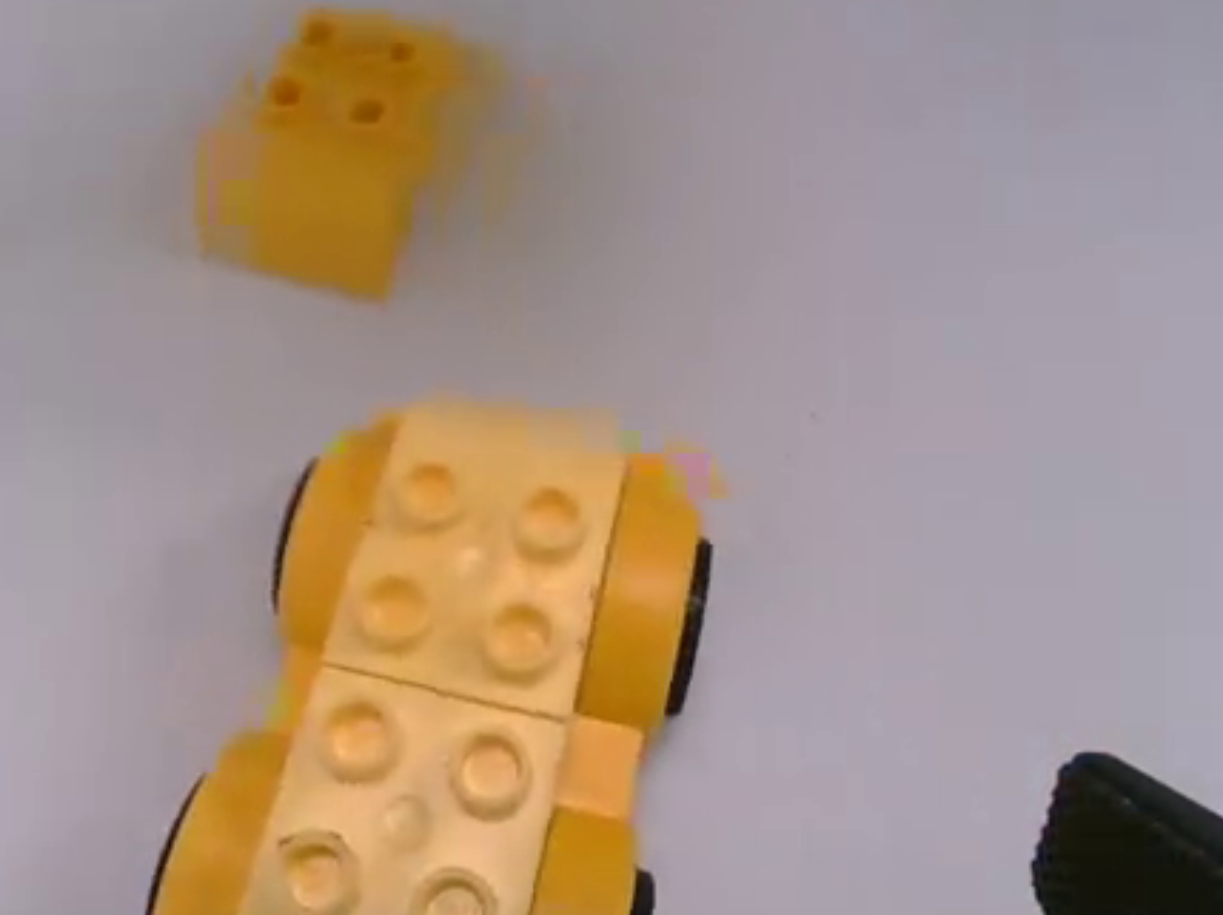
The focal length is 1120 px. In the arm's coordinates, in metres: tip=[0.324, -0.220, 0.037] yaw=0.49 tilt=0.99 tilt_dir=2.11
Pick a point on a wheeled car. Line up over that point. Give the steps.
Wheeled car: at (423, 705)
Going straight down, the gripper lands at: (537, 879)
Error right in the image: about -0.013 m
Error up in the image: about 0.020 m
Image right, in the arm's axes = (cos(yaw), sin(yaw)) = (cos(0.49), sin(0.49)) = (0.882, 0.471)
Image up, in the arm's axes = (-sin(yaw), cos(yaw)) = (-0.471, 0.882)
Move = error right * image right + error up * image up = -0.013 * (0.882, 0.471) + 0.020 * (-0.471, 0.882) = (-0.021, 0.012) m
New position = tip + move = (0.324, -0.220) + (-0.021, 0.012) = (0.303, -0.208) m
Distance to move = sqrt((-0.021)^2 + 0.012^2) = 0.024 m
Lined up before the move (within 0.02 m)? 0.024 >= 0.02, so no
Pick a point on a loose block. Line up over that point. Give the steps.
Loose block: at (326, 155)
Going straight down, the gripper lands at: (537, 879)
Error right in the image: about -0.036 m
Error up in the image: about 0.124 m
Image right, in the arm's axes = (cos(yaw), sin(yaw)) = (cos(0.49), sin(0.49)) = (0.882, 0.471)
Image up, in the arm's axes = (-sin(yaw), cos(yaw)) = (-0.471, 0.882)
Move = error right * image right + error up * image up = -0.036 * (0.882, 0.471) + 0.124 * (-0.471, 0.882) = (-0.090, 0.092) m
New position = tip + move = (0.324, -0.220) + (-0.090, 0.092) = (0.234, -0.128) m
Distance to move = sqrt((-0.090)^2 + 0.092^2) = 0.129 m
Lined up before the move (within 0.02 m)? 0.129 >= 0.02, so no
